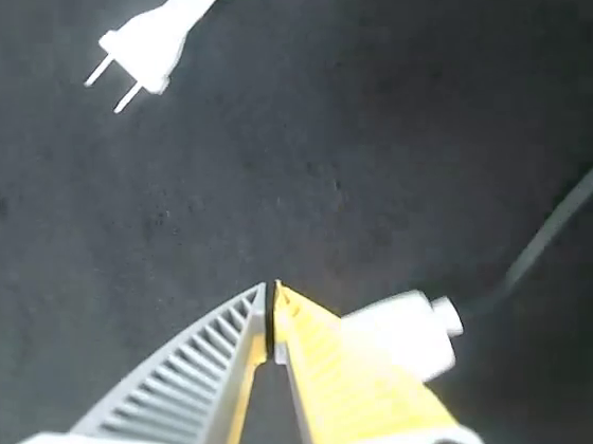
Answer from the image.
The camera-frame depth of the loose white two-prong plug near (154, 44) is 16.5 cm.
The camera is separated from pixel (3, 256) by 20.6 cm.
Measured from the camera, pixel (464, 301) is 20.8 cm away.
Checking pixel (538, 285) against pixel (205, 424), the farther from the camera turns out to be pixel (538, 285).
